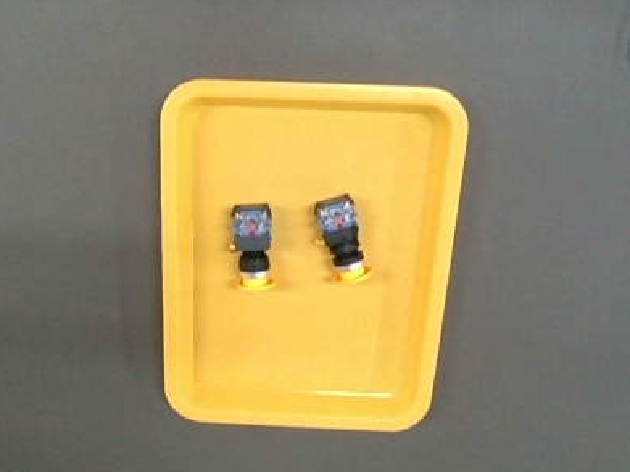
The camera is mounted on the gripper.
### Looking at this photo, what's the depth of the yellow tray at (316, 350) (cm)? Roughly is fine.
64 cm

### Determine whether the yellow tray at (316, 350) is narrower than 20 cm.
no

